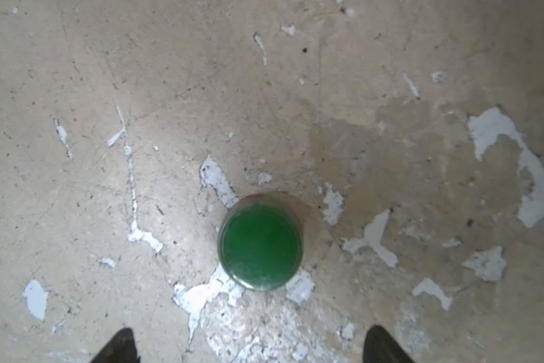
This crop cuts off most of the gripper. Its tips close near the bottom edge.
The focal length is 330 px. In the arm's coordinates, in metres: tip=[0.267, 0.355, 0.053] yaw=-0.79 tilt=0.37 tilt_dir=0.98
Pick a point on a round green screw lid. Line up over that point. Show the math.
Round green screw lid: at (261, 241)
Spot straight below the gripper: (257, 291)
Offset right in the picture ≈ 0.001 m
Offset up in the picture ≈ 0.018 m
Picture right, in the arm's axes = (cos(yaw), sin(yaw)) = (cos(-0.79), sin(-0.79)) = (0.704, -0.710)
Picture up, in the arm's axes = (-sin(yaw), cos(yaw)) = (0.710, 0.704)
Move = offset right * picture right + offset up * picture up = 0.001 * (0.704, -0.710) + 0.018 * (0.710, 0.704) = (0.013, 0.012) m
Target = tip + move = (0.267, 0.355) + (0.013, 0.012) = (0.280, 0.367) m
Distance to move = sqrt(0.013^2 + 0.012^2) = 0.018 m
Lined up before the move (within 0.02 m)? 0.018 < 0.02, so yes
